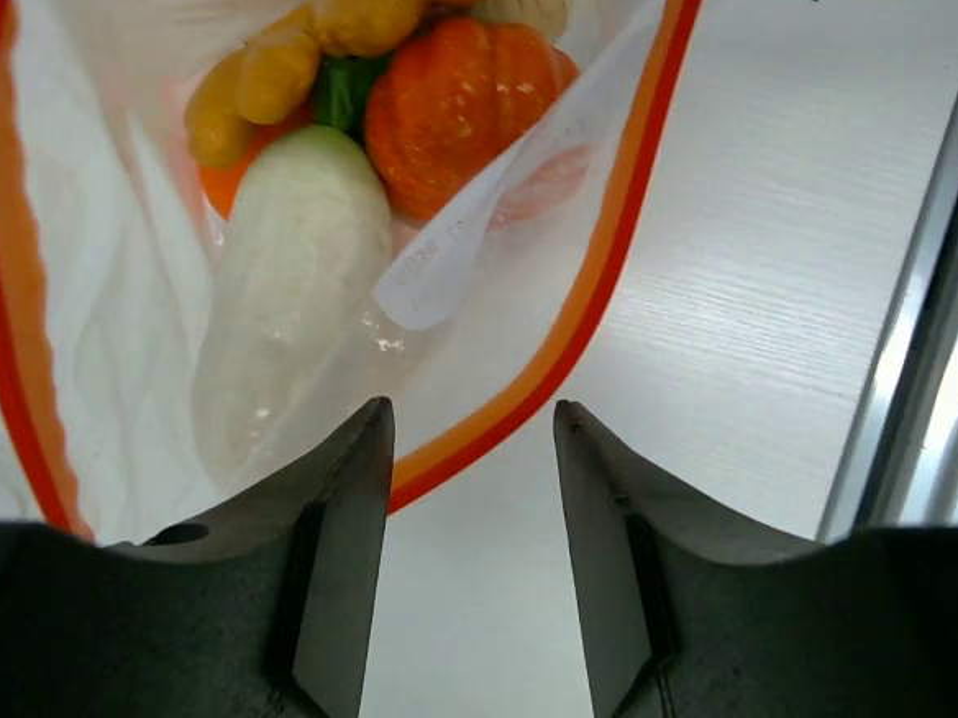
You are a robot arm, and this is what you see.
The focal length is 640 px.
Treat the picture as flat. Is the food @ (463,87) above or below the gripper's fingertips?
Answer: above
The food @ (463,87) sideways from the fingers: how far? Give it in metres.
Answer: left 0.007
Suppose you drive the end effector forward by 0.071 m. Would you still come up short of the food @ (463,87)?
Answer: yes
